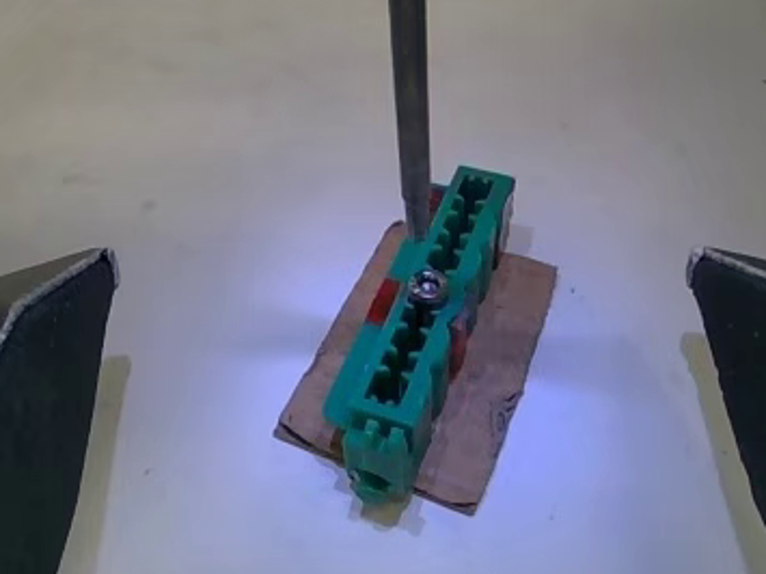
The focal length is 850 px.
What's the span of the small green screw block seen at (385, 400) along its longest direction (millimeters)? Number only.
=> 44
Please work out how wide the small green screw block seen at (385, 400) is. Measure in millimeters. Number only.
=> 12
